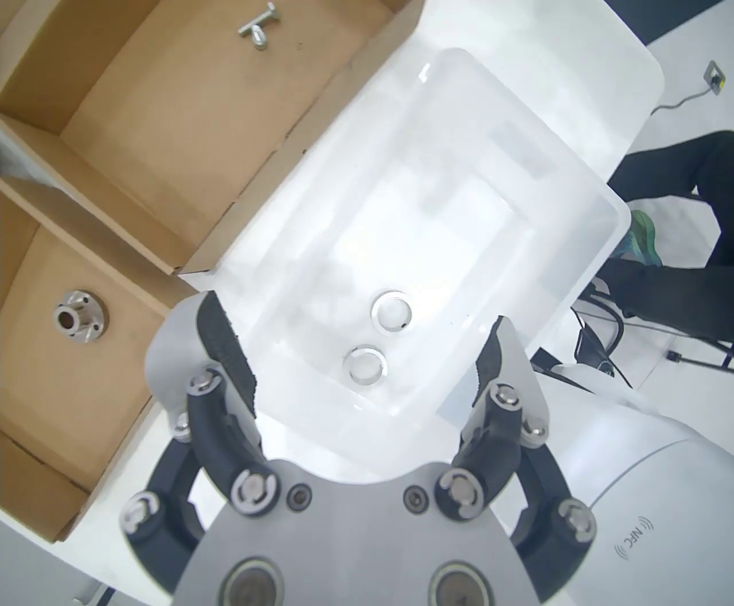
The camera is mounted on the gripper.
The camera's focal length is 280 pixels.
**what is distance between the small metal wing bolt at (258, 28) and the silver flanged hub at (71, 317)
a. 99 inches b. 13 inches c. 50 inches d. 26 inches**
b. 13 inches

